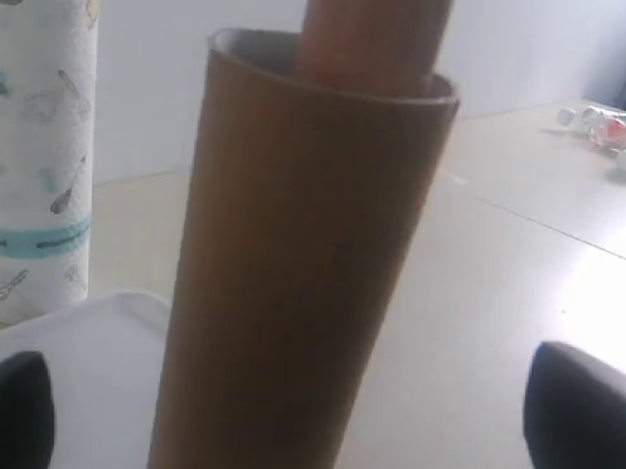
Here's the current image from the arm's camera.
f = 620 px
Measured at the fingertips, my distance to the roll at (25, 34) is 32 centimeters.
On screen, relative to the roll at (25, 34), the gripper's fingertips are lower.
